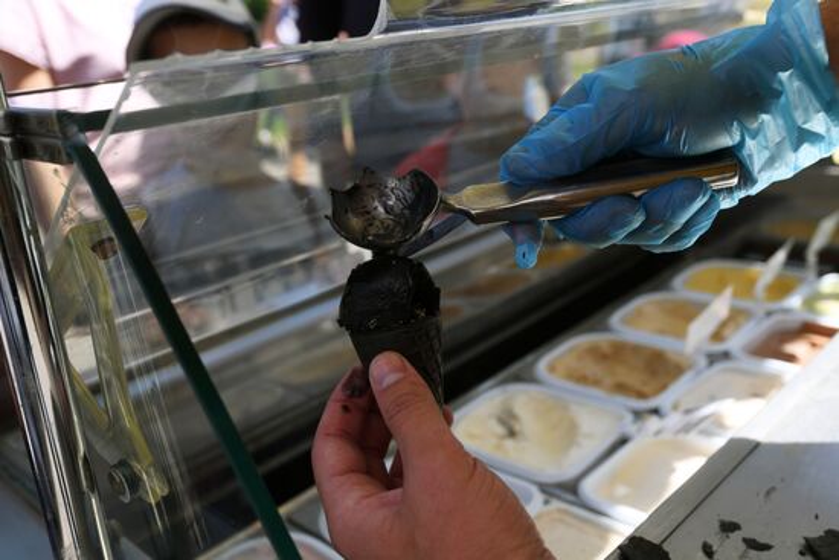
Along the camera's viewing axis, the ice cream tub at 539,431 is 37 inches out.
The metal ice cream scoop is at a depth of 23 inches.
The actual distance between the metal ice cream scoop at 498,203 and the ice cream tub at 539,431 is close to 16 inches.
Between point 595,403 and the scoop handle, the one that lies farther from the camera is point 595,403.
